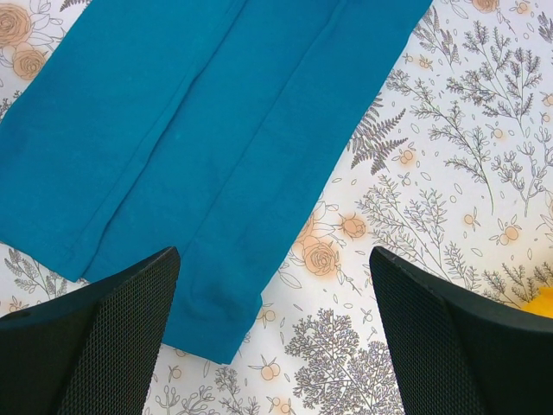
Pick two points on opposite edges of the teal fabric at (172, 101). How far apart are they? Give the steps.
True size ≈ 24.9 cm
Edges: (63, 41), (322, 185)
Size in the image = sqrt((322 - 63)^2 + (185 - 41)^2) = 296 px
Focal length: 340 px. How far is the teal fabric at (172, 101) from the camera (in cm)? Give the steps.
Depth = focal length * true size / size in the image = 340 * 24.9 / 296 = 28.6 cm
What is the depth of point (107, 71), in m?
0.284
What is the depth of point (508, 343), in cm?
6.0
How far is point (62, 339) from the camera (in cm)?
7.0
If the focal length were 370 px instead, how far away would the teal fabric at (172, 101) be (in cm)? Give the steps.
Depth = focal length * true size / size in the image = 370 * 24.9 / 296 = 31.1 cm
